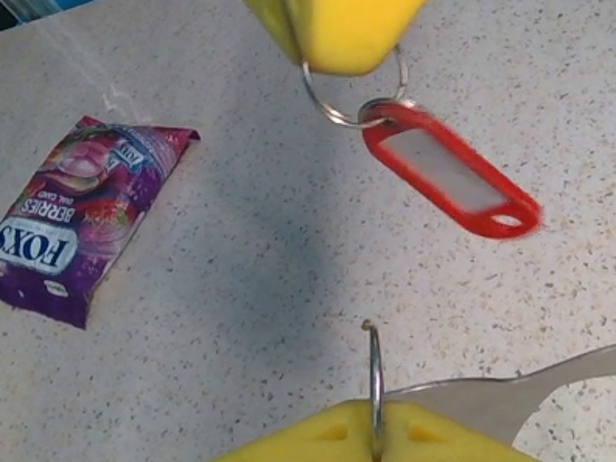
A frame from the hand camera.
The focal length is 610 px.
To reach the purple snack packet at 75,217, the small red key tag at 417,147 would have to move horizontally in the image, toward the left.
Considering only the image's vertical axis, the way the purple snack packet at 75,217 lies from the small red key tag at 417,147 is down.
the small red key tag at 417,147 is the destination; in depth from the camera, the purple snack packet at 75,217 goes closer
